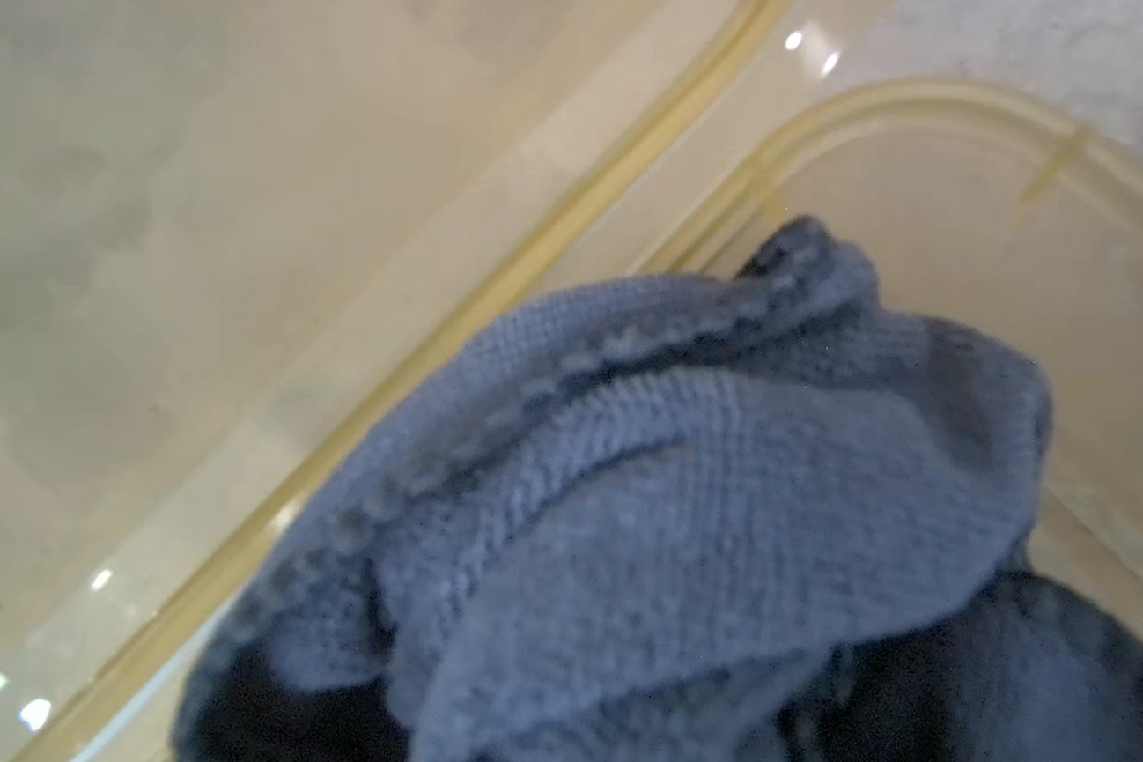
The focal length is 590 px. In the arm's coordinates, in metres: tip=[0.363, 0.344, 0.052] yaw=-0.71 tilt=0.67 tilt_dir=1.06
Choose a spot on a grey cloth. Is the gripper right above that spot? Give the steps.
Grey cloth: pixel (565, 639)
Spot straight below the gripper: (671, 612)
Offset right in the picture: about -0.002 m
Offset up in the picture: about 0.016 m, ignoring height (the point only appears below the landing spot because of the viewpoint)
Picture right, in the arm's axes = (cos(yaw), sin(yaw)) = (cos(-0.71), sin(-0.71)) = (0.758, -0.652)
Picture up, in the arm's axes = (-sin(yaw), cos(yaw)) = (0.652, 0.758)
Move = offset right * picture right + offset up * picture up = -0.002 * (0.758, -0.652) + 0.016 * (0.652, 0.758) = (0.009, 0.013) m
New position = tip + move = (0.363, 0.344) + (0.009, 0.013) = (0.372, 0.357) m
Distance to move = sqrt(0.009^2 + 0.013^2) = 0.016 m
Lined up (within 0.02 m)? 0.016 < 0.02, so yes
